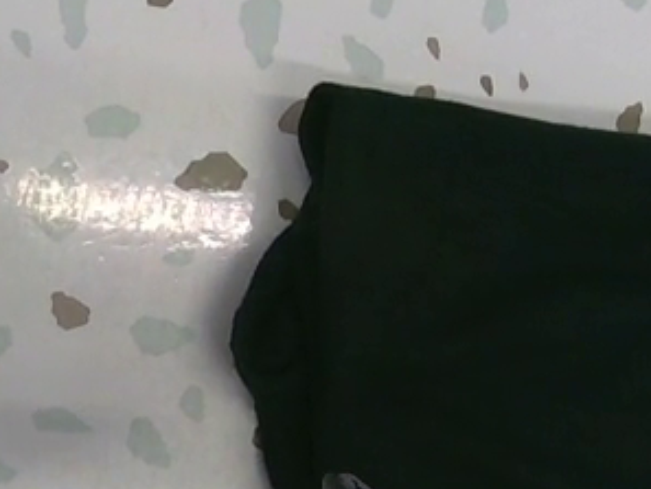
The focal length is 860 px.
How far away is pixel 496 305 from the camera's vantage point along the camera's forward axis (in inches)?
8.91

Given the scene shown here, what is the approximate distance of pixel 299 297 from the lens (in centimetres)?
22.6

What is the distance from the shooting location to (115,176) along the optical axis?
8.62 inches

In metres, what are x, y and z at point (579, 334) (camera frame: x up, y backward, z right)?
(-0.024, -0.237, 0.067)

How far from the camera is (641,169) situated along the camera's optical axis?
24.4cm

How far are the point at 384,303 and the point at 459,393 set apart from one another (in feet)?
0.099

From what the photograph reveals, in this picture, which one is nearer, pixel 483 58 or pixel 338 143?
pixel 338 143

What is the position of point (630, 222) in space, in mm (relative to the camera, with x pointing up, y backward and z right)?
(5, -243, 80)

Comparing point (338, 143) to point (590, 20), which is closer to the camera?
point (338, 143)

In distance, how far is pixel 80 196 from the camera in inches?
8.48

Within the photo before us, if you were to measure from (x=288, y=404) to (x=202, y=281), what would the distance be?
0.040 m

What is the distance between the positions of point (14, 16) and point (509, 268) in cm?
13.9

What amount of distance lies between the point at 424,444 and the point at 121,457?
0.079 m

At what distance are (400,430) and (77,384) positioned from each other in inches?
3.29

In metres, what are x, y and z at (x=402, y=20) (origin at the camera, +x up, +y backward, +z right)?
(0.061, -0.251, 0.020)

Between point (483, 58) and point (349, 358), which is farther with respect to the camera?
point (483, 58)

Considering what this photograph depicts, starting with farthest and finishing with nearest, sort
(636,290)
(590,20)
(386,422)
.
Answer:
1. (590,20)
2. (636,290)
3. (386,422)

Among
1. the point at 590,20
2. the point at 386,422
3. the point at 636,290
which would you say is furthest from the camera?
the point at 590,20

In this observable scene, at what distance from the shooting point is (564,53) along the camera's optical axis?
271 millimetres

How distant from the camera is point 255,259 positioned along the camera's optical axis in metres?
0.234

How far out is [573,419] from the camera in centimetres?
23.7

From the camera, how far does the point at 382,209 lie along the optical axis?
22.2 centimetres

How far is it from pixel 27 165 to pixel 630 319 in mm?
165
